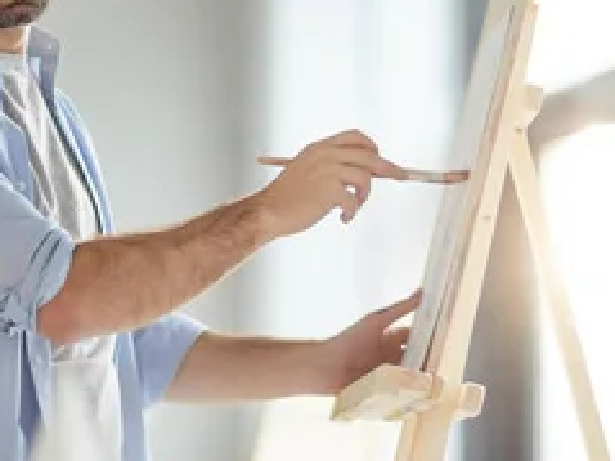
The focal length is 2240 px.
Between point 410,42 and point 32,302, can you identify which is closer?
point 32,302

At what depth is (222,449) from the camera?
5305mm

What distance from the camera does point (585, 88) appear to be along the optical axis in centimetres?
453

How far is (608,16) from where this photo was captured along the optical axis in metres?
4.56

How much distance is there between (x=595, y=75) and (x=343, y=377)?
1.98m

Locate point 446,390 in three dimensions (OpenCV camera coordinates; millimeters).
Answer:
(144, 165, 2323)

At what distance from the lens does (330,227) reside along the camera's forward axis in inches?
204

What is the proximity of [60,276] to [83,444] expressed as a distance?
61 cm

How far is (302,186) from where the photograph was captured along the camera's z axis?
7.54 feet

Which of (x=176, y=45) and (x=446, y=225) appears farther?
(x=176, y=45)

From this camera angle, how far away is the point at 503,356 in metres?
4.82

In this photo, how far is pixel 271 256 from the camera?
5.22 m

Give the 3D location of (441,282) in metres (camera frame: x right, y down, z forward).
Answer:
(0.14, 0.06, 2.40)

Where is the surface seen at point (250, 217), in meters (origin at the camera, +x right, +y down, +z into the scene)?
(-0.06, -0.01, 2.35)

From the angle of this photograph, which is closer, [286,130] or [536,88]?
[536,88]

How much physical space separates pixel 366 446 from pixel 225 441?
595 millimetres

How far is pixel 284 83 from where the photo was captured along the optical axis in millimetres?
5285

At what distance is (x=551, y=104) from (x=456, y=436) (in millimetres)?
834

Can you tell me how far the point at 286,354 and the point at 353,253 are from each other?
8.17 ft

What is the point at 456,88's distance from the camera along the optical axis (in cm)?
516

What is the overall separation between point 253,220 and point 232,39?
10.2 feet
